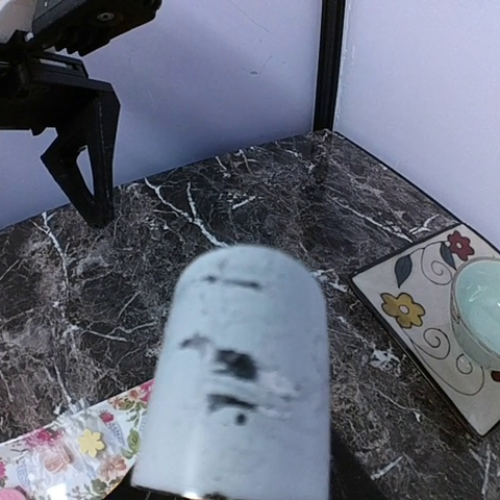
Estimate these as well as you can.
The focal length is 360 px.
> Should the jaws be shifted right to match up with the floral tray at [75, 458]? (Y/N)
N
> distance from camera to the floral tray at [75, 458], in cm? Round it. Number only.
8
